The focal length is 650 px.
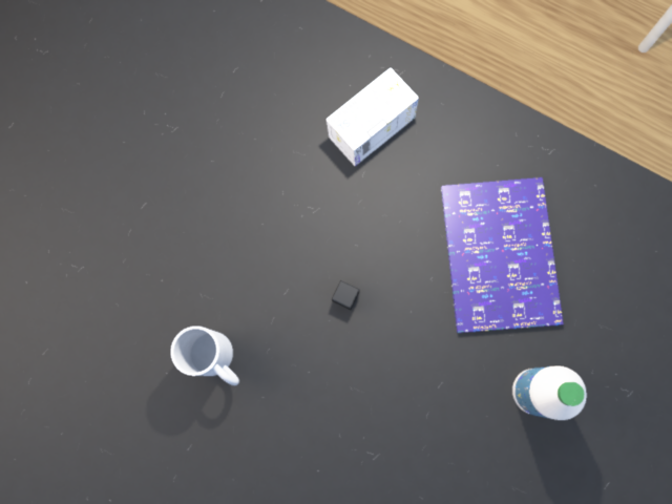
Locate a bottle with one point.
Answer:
(549,393)

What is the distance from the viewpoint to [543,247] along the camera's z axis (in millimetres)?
1011

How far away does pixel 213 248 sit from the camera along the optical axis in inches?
41.20

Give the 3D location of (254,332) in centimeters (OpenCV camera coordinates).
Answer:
(-12.7, 12.6, 101.7)

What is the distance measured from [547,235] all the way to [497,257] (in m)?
0.09

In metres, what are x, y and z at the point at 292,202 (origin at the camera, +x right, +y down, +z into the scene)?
(-0.071, -0.081, 1.055)

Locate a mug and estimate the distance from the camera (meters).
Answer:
(202,354), 1.010 meters

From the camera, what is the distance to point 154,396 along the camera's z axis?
3.296 ft

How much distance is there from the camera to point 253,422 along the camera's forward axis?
38.97 inches

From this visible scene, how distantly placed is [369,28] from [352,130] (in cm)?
23.0

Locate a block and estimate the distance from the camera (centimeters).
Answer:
[345, 295], 98.9 centimeters

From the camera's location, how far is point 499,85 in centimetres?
179.4

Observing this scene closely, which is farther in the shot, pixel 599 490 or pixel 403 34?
pixel 403 34

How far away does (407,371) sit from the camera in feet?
3.26

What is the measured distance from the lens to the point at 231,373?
97.8cm

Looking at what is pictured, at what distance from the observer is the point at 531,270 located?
100.4 cm

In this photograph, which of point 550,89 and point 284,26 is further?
point 550,89

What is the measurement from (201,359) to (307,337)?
0.551 ft

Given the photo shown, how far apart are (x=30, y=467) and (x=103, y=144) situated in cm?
52.5

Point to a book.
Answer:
(501, 255)

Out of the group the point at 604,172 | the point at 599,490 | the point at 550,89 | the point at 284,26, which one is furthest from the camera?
the point at 550,89
